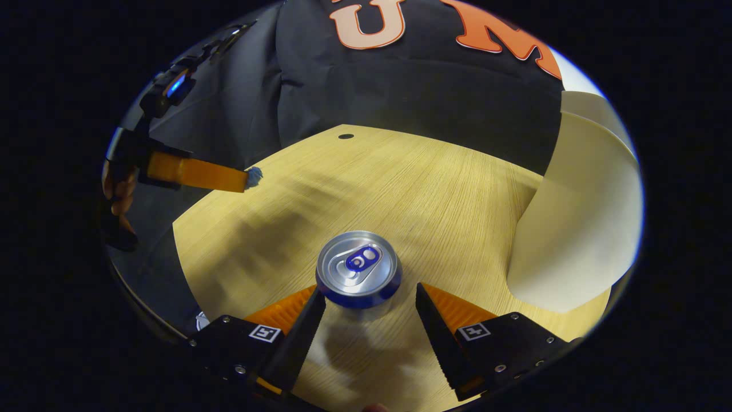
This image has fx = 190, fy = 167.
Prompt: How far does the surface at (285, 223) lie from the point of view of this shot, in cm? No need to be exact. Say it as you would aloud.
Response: Twenty-seven centimetres.

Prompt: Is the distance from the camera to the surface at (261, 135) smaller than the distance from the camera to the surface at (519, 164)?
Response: No.

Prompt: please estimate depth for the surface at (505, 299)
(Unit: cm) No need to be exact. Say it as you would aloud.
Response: Fifteen centimetres.

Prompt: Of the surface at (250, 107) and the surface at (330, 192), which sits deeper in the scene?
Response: The surface at (250, 107).

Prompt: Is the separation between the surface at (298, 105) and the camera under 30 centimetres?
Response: No.

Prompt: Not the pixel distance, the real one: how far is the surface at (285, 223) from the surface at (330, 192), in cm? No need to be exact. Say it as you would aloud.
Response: Ten centimetres.

